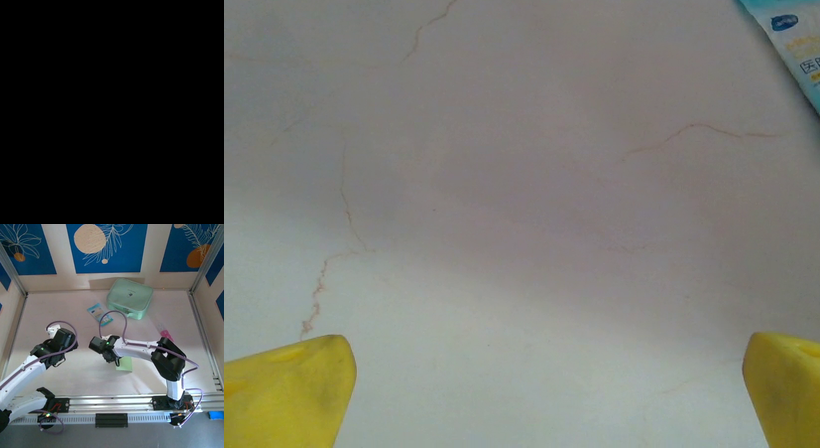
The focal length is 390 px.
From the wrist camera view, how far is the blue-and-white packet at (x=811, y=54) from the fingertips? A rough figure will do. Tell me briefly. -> roughly 35 cm
